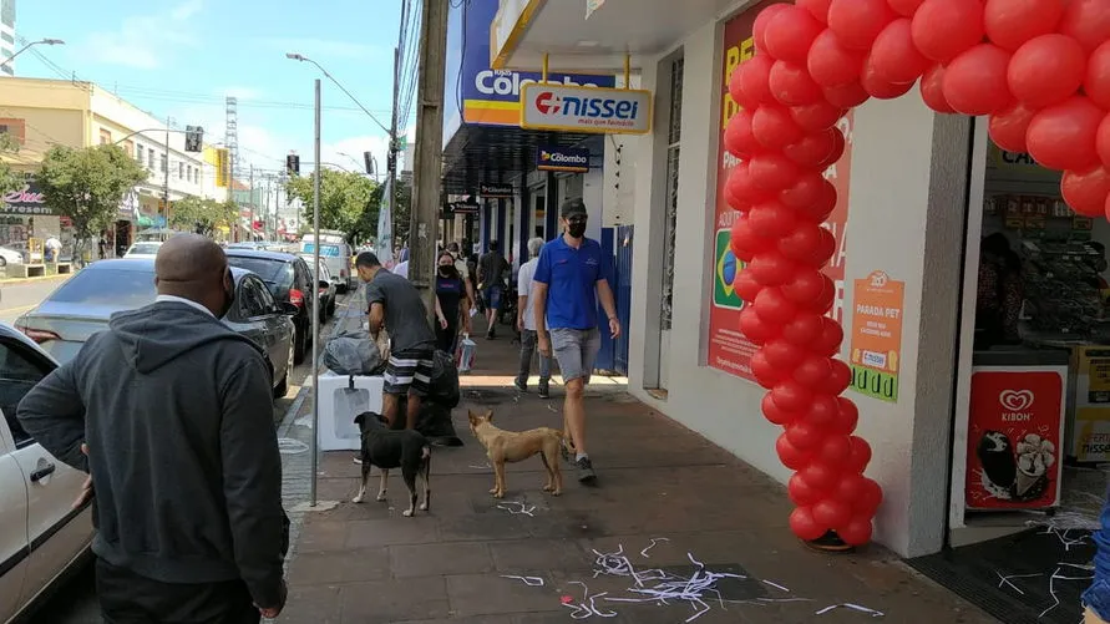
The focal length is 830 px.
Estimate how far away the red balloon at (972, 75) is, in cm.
236.7
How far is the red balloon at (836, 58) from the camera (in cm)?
306.2
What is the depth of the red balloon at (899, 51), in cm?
270.3
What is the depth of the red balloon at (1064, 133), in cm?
211.5
